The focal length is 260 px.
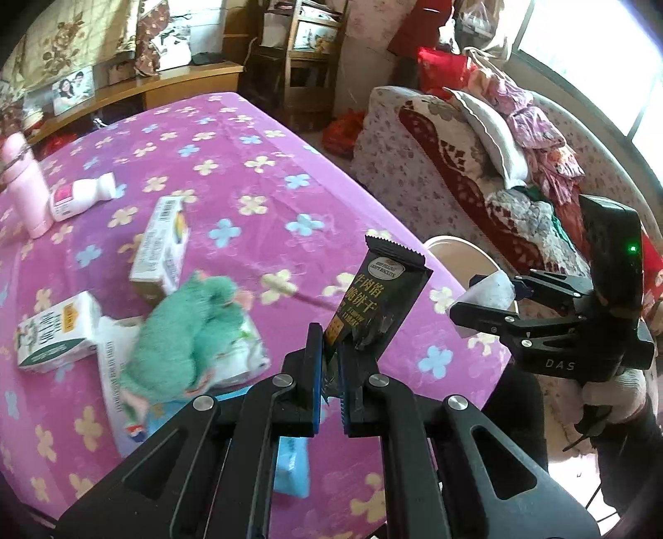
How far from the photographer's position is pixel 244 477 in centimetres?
4.1

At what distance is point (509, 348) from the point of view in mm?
122

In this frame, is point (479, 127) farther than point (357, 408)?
Yes

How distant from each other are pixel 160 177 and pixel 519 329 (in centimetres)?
44.9

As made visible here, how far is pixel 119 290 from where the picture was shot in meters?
0.20

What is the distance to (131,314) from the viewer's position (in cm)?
18.9

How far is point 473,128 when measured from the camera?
0.67m

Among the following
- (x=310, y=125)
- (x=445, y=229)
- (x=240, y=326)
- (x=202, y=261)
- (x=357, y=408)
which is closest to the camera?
(x=357, y=408)

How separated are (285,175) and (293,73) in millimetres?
1300

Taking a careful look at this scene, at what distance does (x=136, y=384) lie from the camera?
0.377 ft

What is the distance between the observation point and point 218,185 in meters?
0.31

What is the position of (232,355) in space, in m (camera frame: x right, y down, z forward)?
(-0.073, 0.065, 0.178)

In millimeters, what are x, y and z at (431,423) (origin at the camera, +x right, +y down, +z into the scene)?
(32, 47, 64)

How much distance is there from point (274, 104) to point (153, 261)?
138.6 centimetres

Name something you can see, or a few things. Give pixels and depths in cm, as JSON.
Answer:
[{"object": "dark green foil biscuit wrapper", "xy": [379, 302], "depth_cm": 10.7}, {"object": "teal fluffy cloth", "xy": [186, 331], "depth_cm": 15.0}, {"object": "white printed plastic bag", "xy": [232, 360], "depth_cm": 17.6}]

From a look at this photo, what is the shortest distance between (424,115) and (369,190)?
45.3cm

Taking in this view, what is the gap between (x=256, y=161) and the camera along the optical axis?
364mm

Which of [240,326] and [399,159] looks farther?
[399,159]
